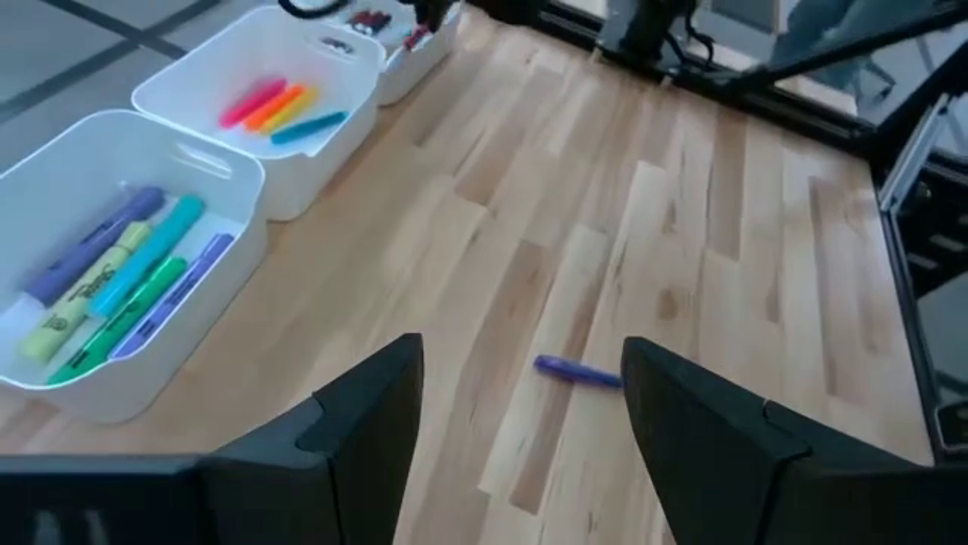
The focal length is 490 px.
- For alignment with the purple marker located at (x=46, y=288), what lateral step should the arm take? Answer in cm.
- With respect to the gripper tips, the lateral displacement of the purple marker located at (x=46, y=288) is 31.5 cm to the left.
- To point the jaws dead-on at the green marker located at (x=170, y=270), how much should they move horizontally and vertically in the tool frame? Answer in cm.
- To center the green marker located at (x=170, y=270) on the tool axis, the gripper moves 24.6 cm to the left and 6.3 cm down.
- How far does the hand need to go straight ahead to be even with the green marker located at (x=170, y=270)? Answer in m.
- The green marker located at (x=170, y=270) lies ahead of the gripper tips, along the gripper axis, by 0.243 m.
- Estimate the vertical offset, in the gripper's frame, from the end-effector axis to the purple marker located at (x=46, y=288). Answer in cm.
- The up/down move of the end effector in its own frame that lines it up with the purple marker located at (x=46, y=288) is 6.6 cm down.
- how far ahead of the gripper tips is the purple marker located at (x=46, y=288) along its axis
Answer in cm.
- The axial distance from the jaws to the purple marker located at (x=46, y=288) is 21.4 cm.
